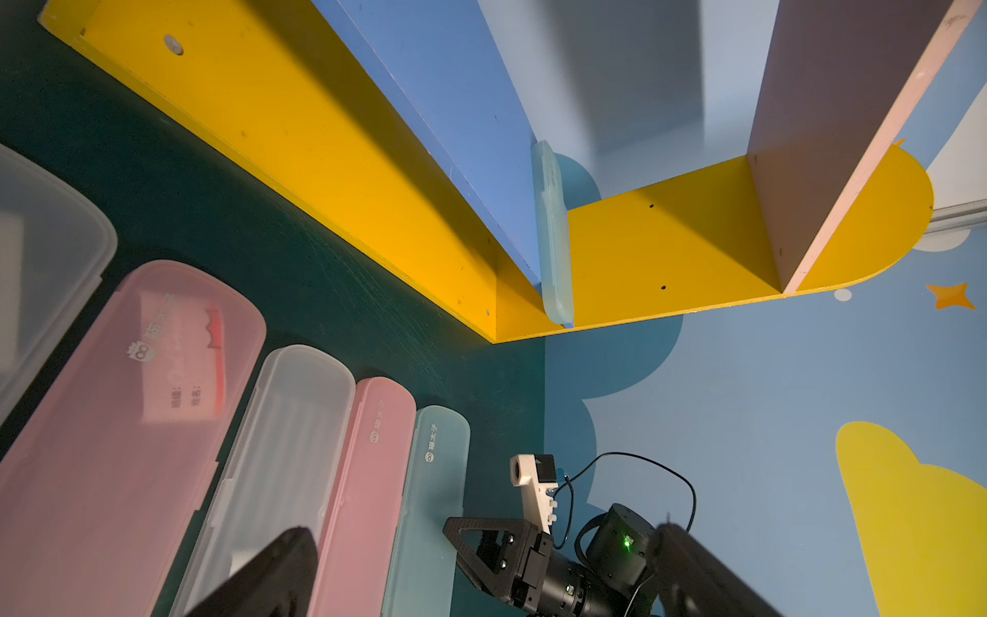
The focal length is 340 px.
How far forward until the jaws are level with the teal case seen at 423,558 (centimeters)? Round it.
=> 16 cm
How far across, left or right, is the teal case seen at 423,558 from the jaws (centimeters)? Round it.
=> left 6 cm
To point directly at the teal case seen at 423,558, which way does the arm need to shift in the wrist camera view, upward or downward?
=> down
